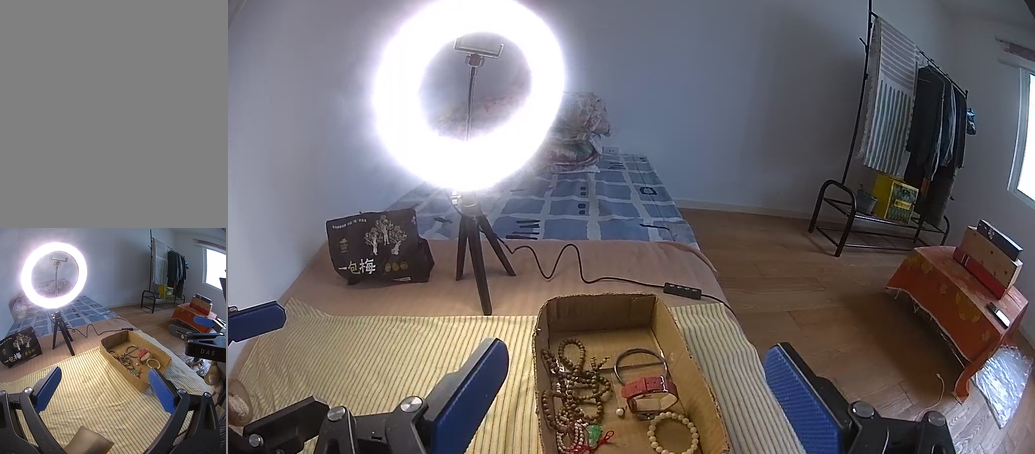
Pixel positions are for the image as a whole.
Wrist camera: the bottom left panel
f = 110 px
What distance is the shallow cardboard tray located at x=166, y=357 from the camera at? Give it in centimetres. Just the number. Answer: 39
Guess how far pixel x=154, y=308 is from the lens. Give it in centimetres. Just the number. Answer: 181
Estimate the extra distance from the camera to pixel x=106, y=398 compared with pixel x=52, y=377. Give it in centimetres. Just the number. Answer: 22
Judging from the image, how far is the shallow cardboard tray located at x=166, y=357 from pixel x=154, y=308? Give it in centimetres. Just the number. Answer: 166
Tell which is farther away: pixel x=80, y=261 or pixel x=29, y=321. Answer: pixel x=29, y=321
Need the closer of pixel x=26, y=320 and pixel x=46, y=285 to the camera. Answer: pixel x=46, y=285
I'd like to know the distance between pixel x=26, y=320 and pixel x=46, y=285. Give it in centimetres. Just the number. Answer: 82
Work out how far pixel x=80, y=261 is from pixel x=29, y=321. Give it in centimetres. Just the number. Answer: 82
